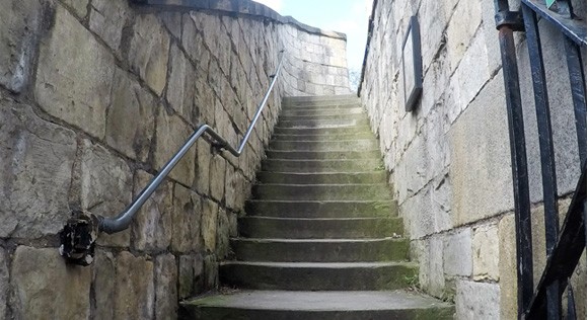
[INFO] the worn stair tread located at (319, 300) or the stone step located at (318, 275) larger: The worn stair tread.
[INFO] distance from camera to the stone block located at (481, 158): 2.8m.
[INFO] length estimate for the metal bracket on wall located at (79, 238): 0.2m.
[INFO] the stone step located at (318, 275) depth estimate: 4.0m.
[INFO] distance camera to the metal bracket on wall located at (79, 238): 2.4m.
